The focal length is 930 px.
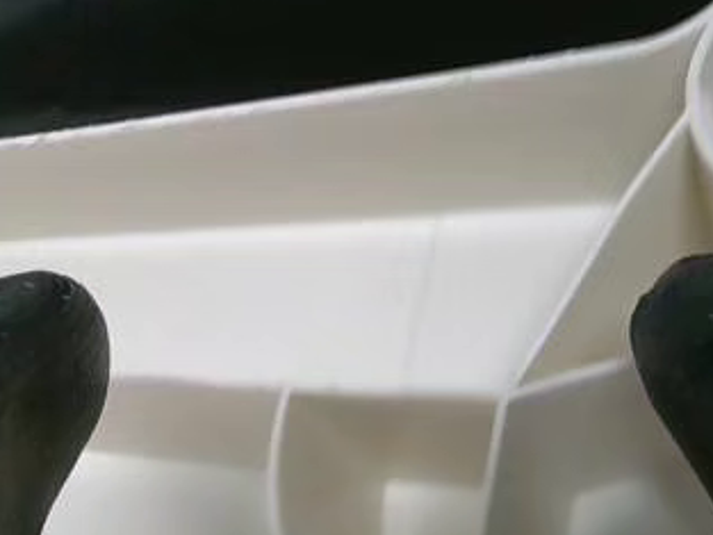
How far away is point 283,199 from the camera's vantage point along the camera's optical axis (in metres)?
0.17

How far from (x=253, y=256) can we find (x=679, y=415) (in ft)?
0.32

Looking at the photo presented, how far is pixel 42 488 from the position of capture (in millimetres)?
84

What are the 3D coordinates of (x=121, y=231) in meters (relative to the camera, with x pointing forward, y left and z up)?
(0.192, 0.049, 0.008)

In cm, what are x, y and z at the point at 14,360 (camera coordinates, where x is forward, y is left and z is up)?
(7.7, 2.9, -0.8)

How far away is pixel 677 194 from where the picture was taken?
0.12m

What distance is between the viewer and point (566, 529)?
0.12 m

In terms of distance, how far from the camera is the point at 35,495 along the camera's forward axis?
0.268ft

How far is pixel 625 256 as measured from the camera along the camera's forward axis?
118mm

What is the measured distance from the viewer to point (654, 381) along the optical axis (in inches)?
3.76

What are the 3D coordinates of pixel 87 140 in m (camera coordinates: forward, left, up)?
(0.174, 0.051, 0.024)

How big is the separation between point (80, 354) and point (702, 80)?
80mm

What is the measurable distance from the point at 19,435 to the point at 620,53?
0.09 m

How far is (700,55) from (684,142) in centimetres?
1.1

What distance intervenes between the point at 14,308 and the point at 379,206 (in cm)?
8.9

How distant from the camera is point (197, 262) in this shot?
0.18 m

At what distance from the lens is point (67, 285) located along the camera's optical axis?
0.303 feet
